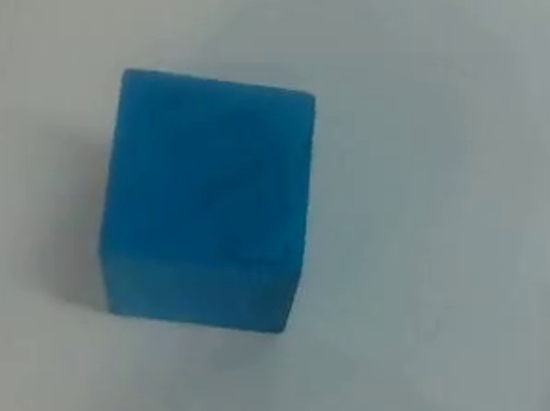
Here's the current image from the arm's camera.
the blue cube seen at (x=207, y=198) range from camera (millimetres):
272
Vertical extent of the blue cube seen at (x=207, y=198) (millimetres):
51
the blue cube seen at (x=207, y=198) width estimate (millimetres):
48
